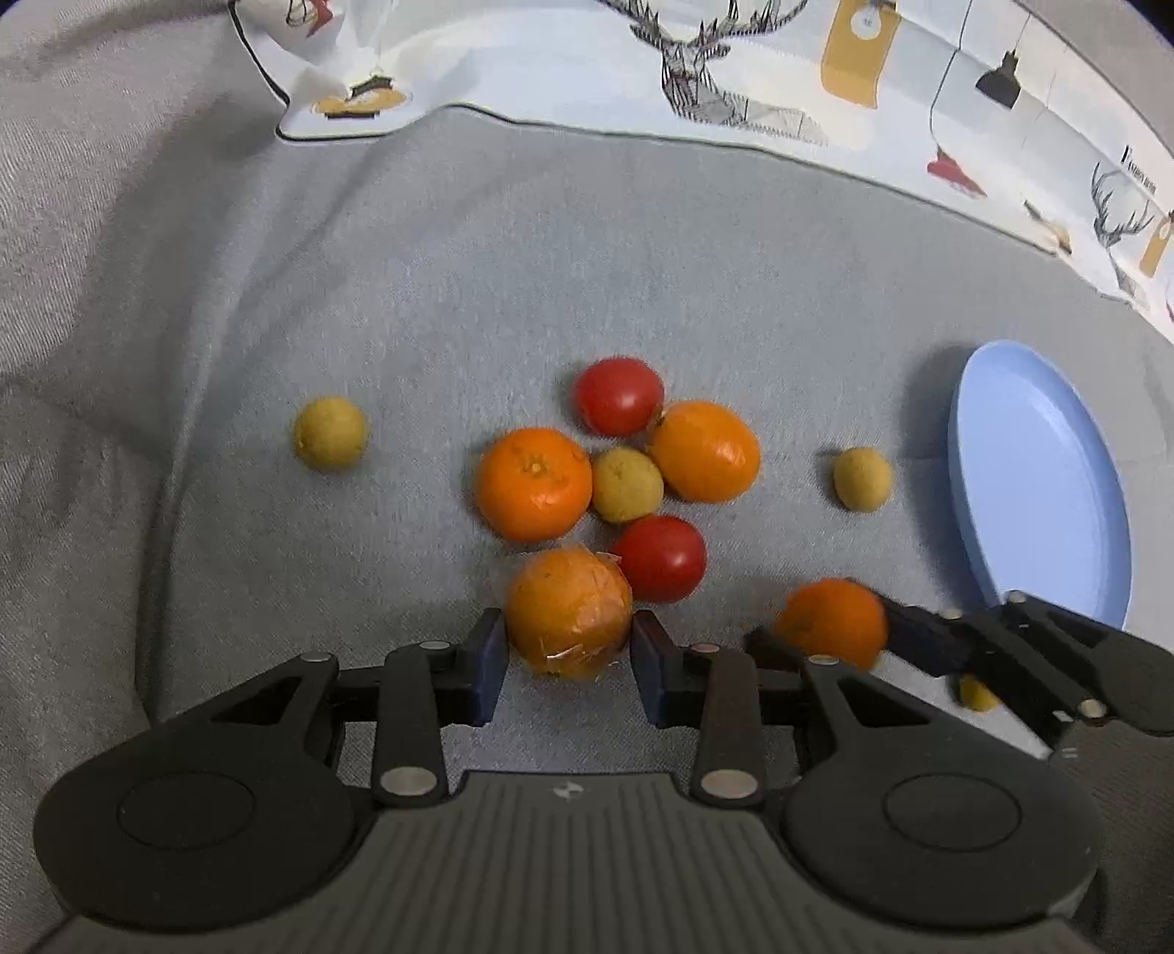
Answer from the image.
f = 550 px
Q1. I'd like to know which is nearer the camera: the blue plate or the small yellow-green fruit at (625, 478).
A1. the small yellow-green fruit

Q2. Does the small yellow-green fruit at (625, 478) fit in 0.01 m of space side to side?
A2. no

Q3. Not the length, the width: how wide is the orange fruit at (706, 455)?
A3. around 0.041 m

